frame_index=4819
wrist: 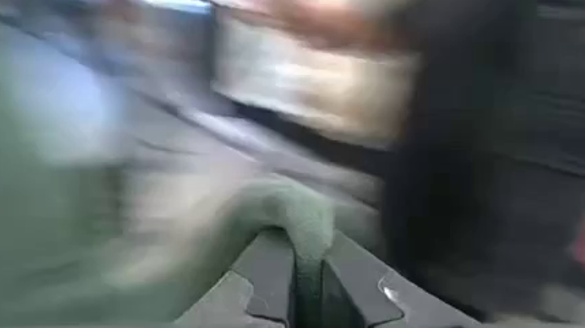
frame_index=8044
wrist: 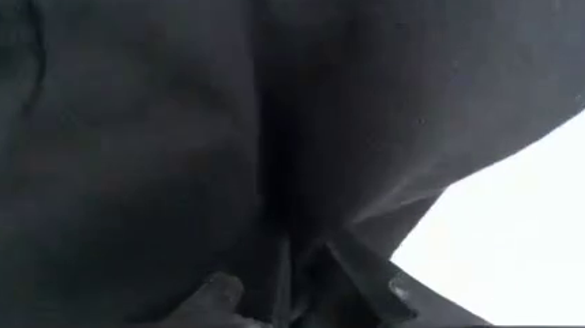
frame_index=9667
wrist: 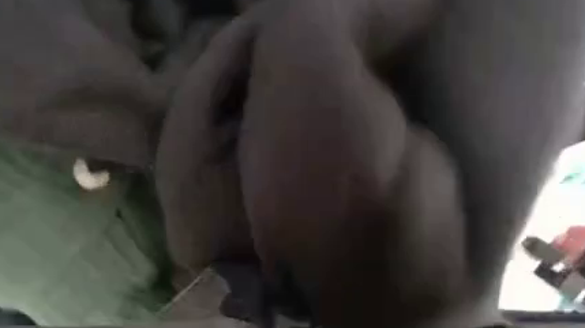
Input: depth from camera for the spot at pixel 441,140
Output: about 7.4 centimeters
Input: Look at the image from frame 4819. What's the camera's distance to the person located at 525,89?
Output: about 63.6 centimeters
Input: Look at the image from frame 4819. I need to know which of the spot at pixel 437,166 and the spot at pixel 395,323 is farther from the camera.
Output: the spot at pixel 437,166
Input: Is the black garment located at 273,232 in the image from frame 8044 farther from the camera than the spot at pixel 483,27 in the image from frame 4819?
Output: no
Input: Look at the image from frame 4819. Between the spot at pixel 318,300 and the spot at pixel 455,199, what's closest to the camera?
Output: the spot at pixel 318,300
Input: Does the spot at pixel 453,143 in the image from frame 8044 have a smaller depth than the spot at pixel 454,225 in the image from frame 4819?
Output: yes
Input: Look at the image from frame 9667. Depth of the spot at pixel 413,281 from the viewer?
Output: about 7.0 centimeters
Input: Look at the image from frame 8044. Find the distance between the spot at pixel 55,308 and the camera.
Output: about 10.4 centimeters
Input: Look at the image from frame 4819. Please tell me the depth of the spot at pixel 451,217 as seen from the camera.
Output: about 70.3 centimeters
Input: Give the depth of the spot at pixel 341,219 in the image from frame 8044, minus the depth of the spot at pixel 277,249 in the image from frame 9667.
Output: 3.6 centimeters
